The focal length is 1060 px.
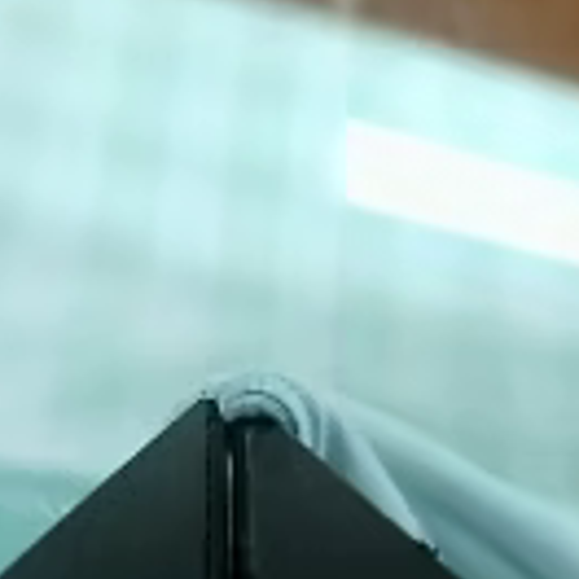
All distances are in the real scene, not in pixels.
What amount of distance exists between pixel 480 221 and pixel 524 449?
0.152m

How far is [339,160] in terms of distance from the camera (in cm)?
66.3

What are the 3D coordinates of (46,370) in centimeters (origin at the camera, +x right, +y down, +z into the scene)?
(-12.2, 4.1, 52.5)

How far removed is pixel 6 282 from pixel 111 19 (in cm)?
19.0

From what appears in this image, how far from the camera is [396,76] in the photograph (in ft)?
2.319

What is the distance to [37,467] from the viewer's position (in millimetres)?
502

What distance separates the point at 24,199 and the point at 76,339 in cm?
8.6

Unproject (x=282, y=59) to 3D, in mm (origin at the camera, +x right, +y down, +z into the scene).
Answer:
(-4, -148, 675)

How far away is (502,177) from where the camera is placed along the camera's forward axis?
70.9cm

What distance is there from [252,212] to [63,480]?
19.9 cm

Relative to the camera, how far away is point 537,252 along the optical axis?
693mm

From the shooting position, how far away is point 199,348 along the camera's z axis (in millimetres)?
564

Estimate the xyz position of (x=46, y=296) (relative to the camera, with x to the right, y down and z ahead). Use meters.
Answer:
(-0.127, 0.003, 0.544)

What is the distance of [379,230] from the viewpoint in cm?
65.0

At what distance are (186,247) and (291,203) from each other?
78mm

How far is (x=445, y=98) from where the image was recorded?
2.352ft

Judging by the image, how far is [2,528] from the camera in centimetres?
48.3

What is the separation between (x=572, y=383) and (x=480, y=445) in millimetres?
86
